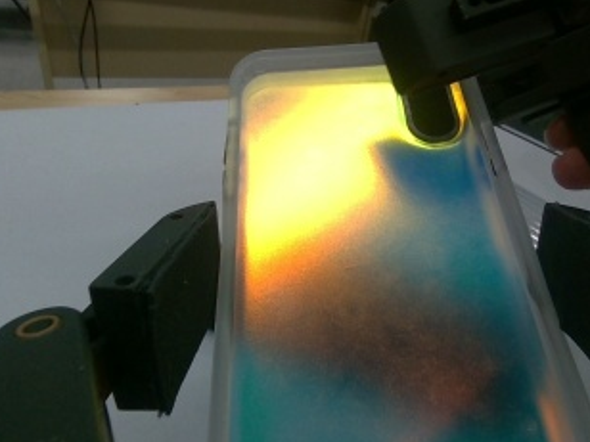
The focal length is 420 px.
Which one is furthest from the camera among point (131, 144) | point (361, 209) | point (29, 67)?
point (29, 67)

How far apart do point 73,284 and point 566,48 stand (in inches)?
8.92

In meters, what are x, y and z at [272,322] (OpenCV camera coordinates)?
(-0.004, 0.020, 0.082)

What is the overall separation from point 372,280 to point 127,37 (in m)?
1.486

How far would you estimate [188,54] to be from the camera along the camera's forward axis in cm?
145.6

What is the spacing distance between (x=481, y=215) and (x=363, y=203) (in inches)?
1.02

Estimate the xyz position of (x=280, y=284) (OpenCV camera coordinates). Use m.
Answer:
(-0.003, 0.013, 0.086)

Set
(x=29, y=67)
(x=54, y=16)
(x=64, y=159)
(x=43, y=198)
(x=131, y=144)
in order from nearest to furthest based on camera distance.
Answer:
1. (x=43, y=198)
2. (x=64, y=159)
3. (x=131, y=144)
4. (x=54, y=16)
5. (x=29, y=67)

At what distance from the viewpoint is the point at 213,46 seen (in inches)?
58.01

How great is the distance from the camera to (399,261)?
85mm

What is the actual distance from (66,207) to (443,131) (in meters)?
0.228

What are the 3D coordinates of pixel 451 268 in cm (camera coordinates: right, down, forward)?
(3.2, 1.0, 8.3)

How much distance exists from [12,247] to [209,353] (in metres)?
0.121

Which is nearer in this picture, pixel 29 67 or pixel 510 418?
pixel 510 418

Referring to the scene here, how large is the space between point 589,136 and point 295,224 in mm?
118

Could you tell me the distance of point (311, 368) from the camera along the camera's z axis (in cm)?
7.8

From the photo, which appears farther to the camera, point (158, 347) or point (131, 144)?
point (131, 144)

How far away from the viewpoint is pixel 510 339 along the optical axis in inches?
3.01

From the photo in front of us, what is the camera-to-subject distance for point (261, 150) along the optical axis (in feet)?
0.341

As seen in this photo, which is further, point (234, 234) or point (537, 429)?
point (234, 234)

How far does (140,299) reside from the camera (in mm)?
68

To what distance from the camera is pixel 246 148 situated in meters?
0.105

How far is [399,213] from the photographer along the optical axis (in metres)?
0.090
